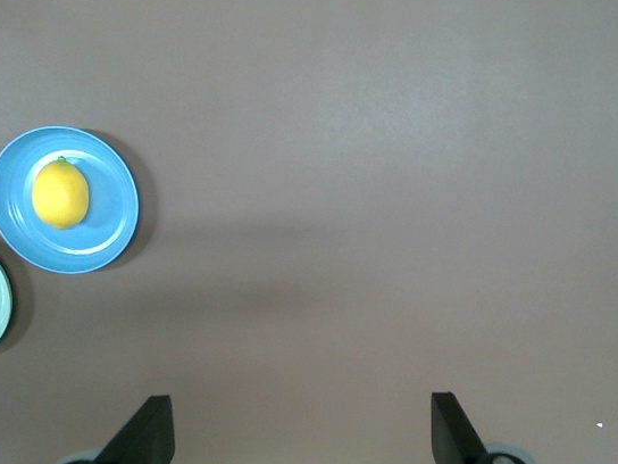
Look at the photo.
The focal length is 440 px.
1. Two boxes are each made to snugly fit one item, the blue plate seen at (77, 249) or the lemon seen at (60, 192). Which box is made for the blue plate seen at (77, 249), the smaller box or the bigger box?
the bigger box
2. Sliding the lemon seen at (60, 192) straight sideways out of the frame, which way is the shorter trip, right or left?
left
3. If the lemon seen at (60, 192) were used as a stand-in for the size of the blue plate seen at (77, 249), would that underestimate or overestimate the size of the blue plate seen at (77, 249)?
underestimate
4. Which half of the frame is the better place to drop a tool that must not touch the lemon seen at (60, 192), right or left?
right
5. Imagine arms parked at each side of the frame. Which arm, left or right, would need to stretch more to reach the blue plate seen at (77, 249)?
right
